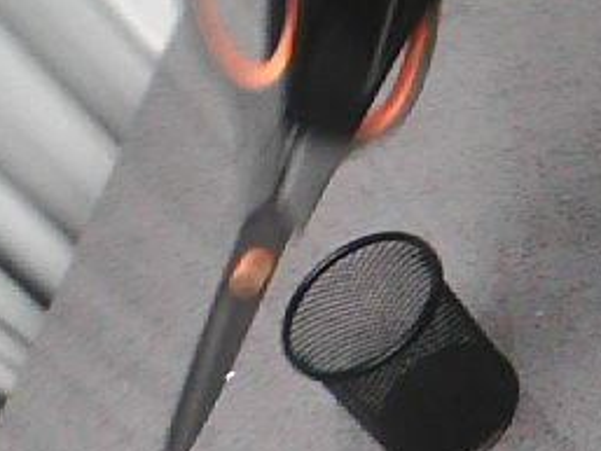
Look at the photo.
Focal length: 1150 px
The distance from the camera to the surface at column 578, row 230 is 63.9 cm.
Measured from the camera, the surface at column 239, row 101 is 31.8 cm away.
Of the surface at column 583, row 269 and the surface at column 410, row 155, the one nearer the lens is the surface at column 583, row 269.
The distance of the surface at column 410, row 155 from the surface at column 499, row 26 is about 11.9 cm.
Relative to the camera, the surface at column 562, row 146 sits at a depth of 69.1 cm.
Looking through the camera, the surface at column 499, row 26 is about 80.7 cm away.
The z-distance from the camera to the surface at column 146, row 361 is 77.5 cm.
